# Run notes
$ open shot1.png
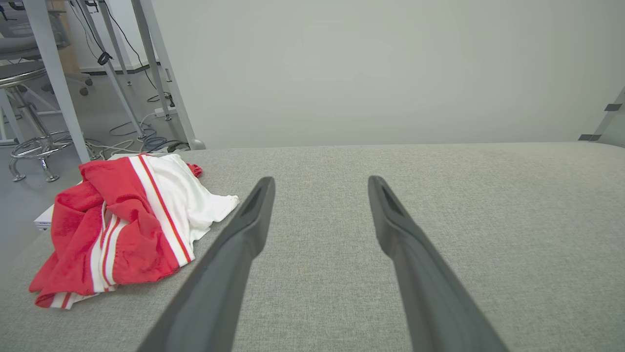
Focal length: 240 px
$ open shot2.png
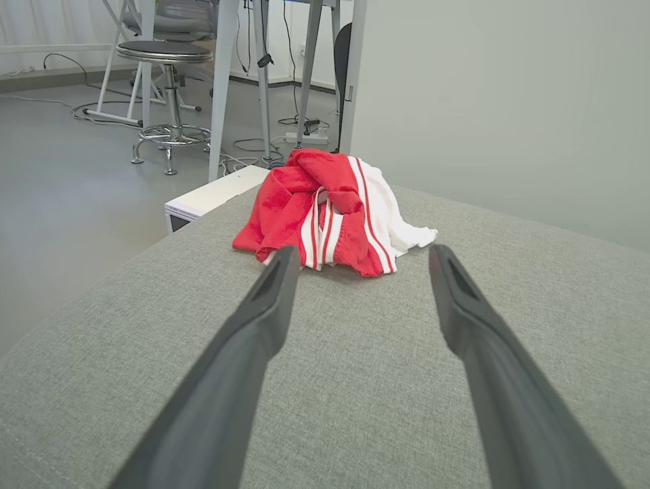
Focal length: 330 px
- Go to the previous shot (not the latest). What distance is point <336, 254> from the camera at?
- 25.3 centimetres.
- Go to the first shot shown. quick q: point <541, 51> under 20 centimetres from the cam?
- Nope.
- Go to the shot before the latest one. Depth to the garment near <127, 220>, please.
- 23.8 centimetres.
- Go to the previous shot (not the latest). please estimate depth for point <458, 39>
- 52.4 centimetres.
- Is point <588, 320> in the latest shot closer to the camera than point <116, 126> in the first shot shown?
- Yep.
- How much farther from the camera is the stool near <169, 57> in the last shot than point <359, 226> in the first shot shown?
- 85.2 centimetres.
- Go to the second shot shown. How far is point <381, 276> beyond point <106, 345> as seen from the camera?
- 6.0 centimetres.
